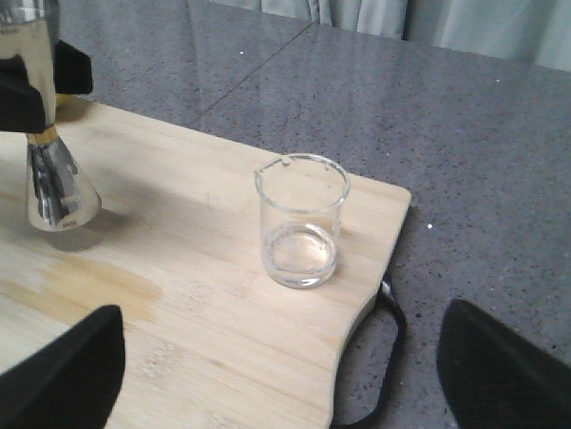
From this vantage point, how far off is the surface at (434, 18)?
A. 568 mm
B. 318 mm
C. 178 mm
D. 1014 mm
A.
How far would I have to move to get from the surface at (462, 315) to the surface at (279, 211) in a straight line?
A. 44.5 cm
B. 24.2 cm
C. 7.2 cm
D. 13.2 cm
D.
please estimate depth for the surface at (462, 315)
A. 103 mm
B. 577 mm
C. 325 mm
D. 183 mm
A.
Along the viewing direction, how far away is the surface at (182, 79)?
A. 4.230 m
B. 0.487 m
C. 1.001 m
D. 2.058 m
B.
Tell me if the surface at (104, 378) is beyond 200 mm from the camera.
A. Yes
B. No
B.
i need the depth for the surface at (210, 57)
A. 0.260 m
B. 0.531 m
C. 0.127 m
B.
